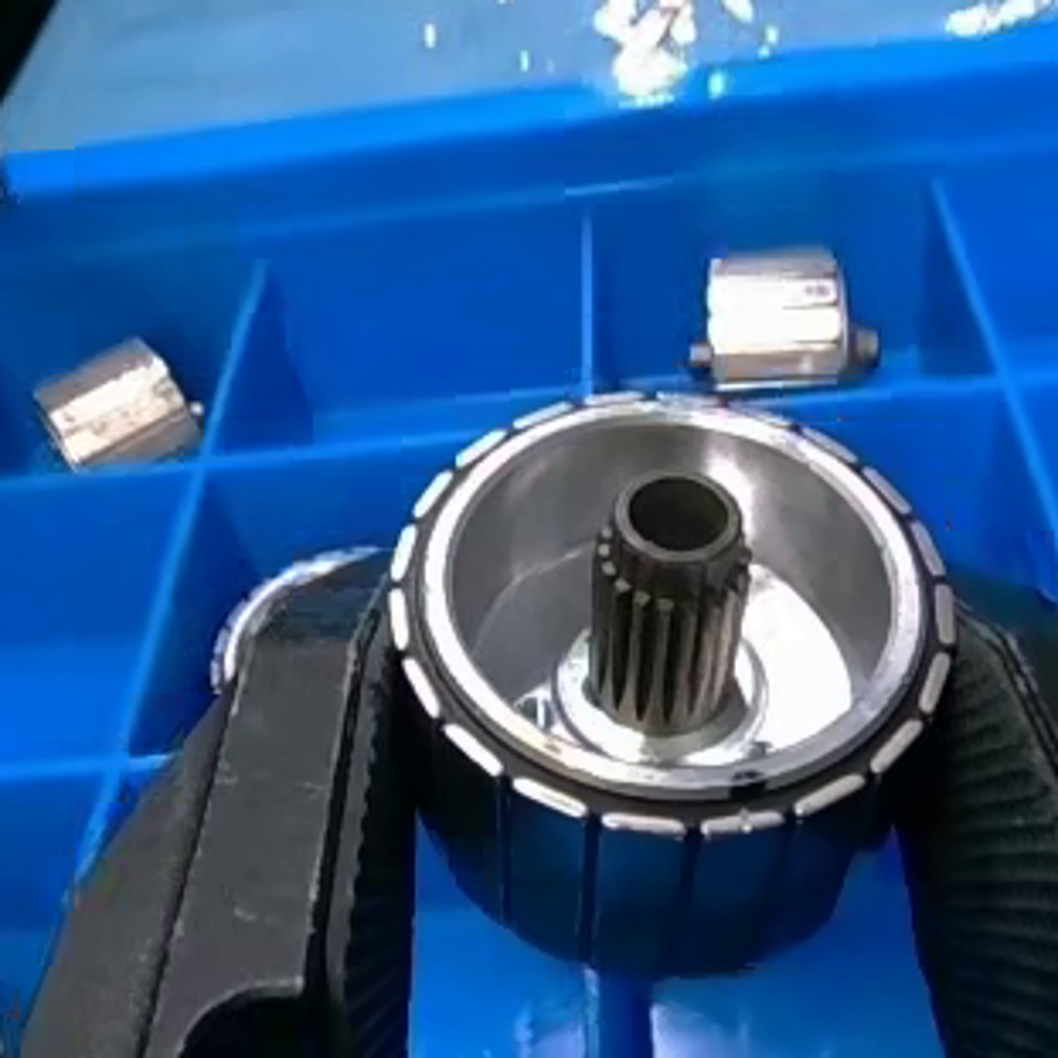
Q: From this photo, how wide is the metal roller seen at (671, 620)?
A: 33 mm
